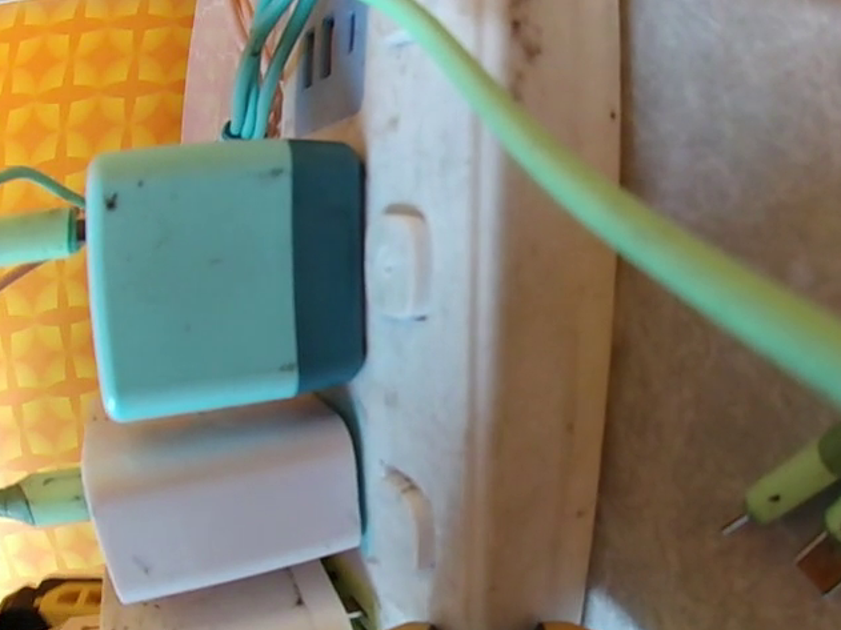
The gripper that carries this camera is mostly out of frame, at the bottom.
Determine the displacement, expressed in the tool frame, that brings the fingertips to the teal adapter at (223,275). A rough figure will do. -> In the gripper frame, the offset from the fingertips to the teal adapter at (223,275) is 4 centimetres to the left, 6 centimetres up and 1 centimetre forward.
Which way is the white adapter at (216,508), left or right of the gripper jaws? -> The side of the gripper that the white adapter at (216,508) is on is the left.
